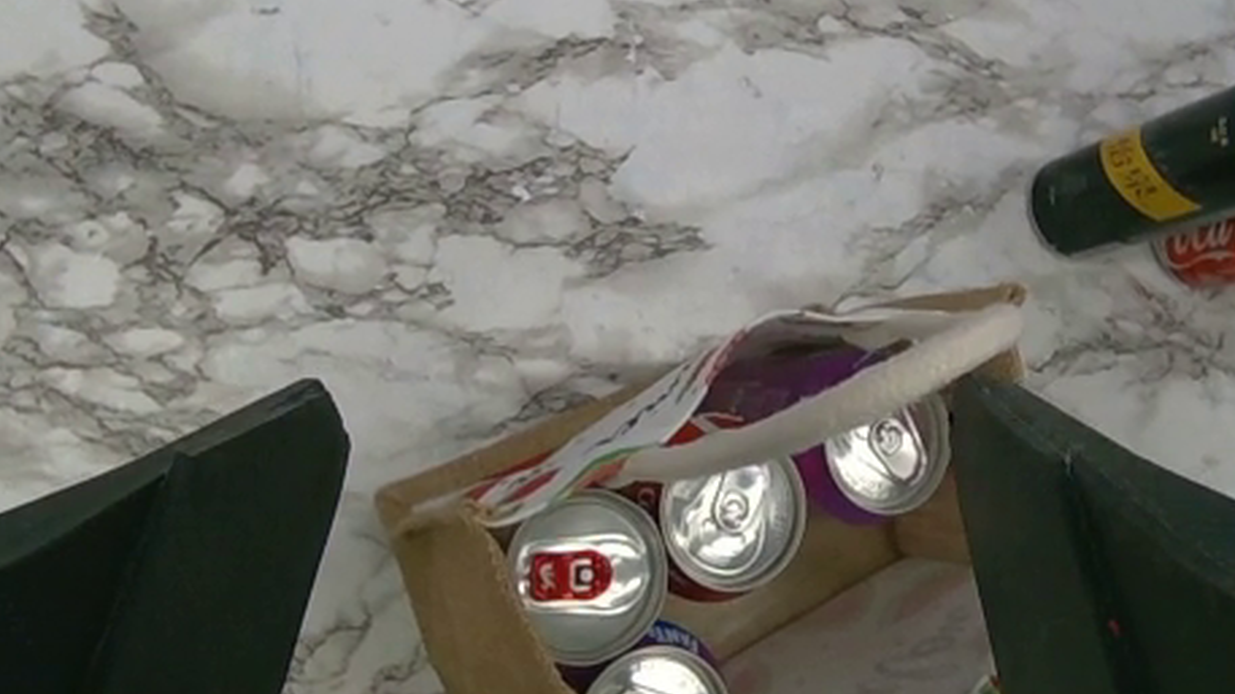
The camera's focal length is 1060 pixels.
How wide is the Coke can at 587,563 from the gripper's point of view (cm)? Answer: 4.5
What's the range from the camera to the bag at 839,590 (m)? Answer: 0.488
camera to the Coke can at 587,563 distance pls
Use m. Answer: 0.316
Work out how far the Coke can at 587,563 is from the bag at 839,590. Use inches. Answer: 8.2
